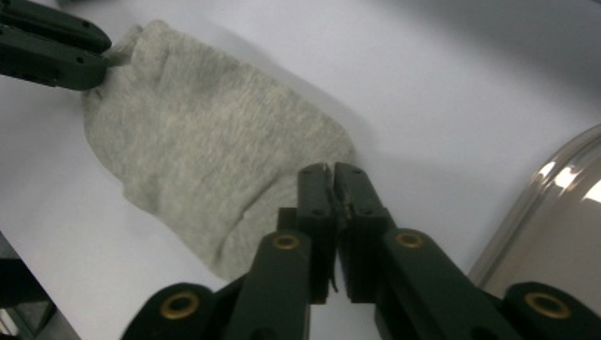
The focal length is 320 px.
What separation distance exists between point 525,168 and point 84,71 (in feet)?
0.60

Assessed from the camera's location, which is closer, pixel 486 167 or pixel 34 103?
pixel 486 167

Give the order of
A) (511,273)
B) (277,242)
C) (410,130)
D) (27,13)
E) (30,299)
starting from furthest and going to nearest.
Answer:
(30,299), (27,13), (410,130), (511,273), (277,242)

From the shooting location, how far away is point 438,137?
112mm

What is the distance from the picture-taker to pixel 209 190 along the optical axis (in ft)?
0.44

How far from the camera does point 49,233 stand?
17.0 centimetres

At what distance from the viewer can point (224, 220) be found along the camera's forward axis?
0.12m

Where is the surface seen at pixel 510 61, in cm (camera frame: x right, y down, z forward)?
(7.1, -3.7, 10.8)

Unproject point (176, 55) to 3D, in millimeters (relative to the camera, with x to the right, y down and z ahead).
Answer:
(-57, -52, 145)

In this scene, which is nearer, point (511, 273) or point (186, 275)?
point (511, 273)

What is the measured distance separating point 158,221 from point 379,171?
10.1cm

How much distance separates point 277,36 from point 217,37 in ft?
0.10

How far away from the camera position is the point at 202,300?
5.4 centimetres

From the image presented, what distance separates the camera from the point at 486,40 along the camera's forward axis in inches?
4.38

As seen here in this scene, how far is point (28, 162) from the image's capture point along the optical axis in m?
0.18

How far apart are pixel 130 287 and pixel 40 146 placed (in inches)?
4.14

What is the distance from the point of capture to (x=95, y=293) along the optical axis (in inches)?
6.03

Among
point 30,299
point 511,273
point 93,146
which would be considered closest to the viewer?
point 511,273

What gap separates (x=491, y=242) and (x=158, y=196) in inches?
5.23

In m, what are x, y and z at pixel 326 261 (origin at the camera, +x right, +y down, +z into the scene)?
(0.006, 0.022, 0.076)

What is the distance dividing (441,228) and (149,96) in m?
0.14

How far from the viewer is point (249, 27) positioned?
0.15 meters

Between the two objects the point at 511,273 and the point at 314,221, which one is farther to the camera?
the point at 511,273
